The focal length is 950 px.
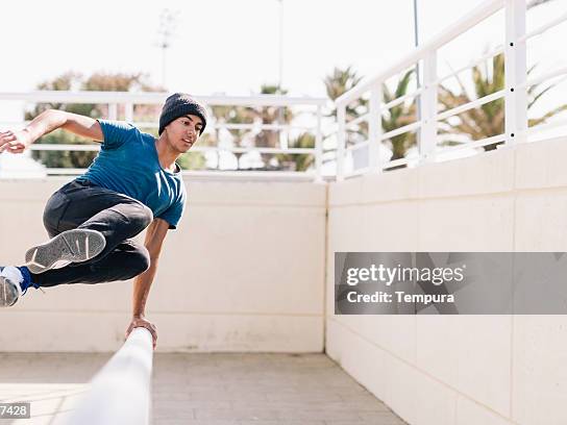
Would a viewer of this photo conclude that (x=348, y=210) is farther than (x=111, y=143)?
Yes

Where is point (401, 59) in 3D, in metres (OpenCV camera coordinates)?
(0.96, -1.23, 7.71)

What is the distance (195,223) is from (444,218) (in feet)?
15.5

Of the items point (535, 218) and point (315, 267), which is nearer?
point (535, 218)

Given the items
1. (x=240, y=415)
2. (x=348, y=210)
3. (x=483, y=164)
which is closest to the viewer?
(x=483, y=164)

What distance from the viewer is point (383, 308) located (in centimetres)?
809

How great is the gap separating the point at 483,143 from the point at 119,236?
247 cm

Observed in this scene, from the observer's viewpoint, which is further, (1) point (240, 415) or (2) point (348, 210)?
(2) point (348, 210)

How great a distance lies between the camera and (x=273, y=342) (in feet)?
35.4

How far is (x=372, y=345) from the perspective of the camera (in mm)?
8443

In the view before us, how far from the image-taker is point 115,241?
4245 mm

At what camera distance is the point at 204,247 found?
35.3 feet

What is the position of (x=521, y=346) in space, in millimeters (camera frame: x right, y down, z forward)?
(1244, 699, 4985)

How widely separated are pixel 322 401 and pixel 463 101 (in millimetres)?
16010

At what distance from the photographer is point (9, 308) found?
10488 millimetres

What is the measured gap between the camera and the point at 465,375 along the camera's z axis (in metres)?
5.90

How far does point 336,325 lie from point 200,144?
21606 millimetres

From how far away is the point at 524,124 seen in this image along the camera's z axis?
17.2 feet

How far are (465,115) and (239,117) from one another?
20276 mm

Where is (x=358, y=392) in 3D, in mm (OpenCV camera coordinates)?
(659, 1590, 8434)

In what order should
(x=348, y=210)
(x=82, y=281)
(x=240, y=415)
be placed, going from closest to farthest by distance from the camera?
(x=82, y=281) → (x=240, y=415) → (x=348, y=210)

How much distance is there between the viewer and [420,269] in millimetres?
7022

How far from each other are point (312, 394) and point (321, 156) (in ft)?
11.8
